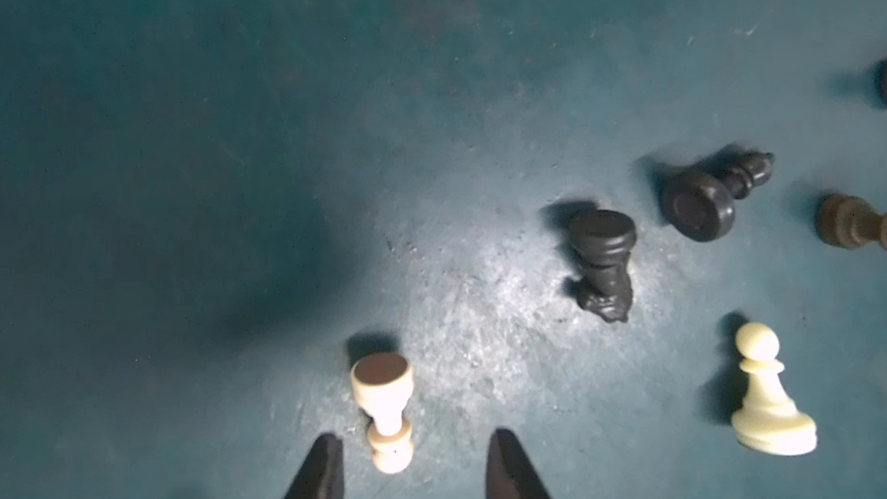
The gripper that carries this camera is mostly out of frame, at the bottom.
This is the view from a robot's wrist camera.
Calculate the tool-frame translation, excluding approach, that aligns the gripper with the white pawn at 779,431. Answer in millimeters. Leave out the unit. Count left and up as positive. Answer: (-105, -41)
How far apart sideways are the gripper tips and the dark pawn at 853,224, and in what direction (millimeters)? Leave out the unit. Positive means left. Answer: -133
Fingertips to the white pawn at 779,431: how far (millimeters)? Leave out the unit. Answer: 120
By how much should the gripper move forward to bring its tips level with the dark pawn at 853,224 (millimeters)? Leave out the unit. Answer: 74
